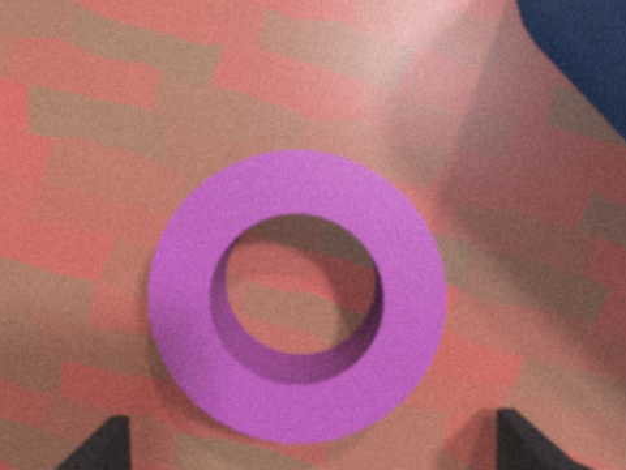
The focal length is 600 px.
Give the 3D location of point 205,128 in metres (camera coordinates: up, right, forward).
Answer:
(0.022, -0.022, 0.126)

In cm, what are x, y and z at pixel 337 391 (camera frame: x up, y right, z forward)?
(-2.9, 0.4, 11.2)

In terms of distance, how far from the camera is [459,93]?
0.407 feet

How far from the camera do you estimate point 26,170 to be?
0.127 m

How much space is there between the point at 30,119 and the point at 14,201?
0.058 feet

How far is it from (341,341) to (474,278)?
3.1cm

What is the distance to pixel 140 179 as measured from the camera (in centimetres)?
12.7

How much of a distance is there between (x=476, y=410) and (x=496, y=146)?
0.187 feet

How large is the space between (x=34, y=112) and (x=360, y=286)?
78 millimetres

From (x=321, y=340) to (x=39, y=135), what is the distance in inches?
2.90

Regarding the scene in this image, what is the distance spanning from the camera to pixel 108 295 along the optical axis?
0.130m

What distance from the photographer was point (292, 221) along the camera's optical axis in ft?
0.418

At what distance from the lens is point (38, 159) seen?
0.416 ft

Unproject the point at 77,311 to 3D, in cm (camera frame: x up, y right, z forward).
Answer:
(-1.7, -5.1, 13.0)

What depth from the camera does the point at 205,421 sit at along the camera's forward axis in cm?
13.3

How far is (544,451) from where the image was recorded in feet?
0.345

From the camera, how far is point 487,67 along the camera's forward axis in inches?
4.85
